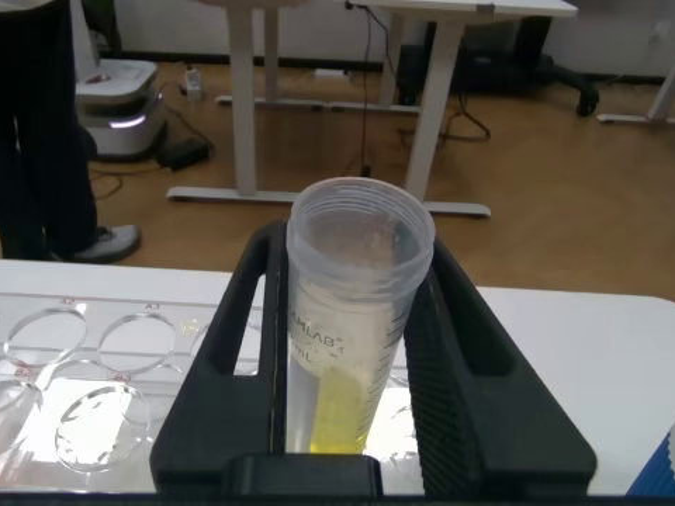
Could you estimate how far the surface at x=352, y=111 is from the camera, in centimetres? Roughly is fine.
The z-distance from the camera to the surface at x=352, y=111 is 242 cm.
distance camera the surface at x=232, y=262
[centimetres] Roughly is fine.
The surface at x=232, y=262 sits 141 cm from the camera.
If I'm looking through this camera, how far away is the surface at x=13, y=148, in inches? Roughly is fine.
The surface at x=13, y=148 sits 40 in from the camera.
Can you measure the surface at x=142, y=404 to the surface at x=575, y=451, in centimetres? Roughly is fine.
The vector from the surface at x=142, y=404 to the surface at x=575, y=451 has a length of 18 cm.
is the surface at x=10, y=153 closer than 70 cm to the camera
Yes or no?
no
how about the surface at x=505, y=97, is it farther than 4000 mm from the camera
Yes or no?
no
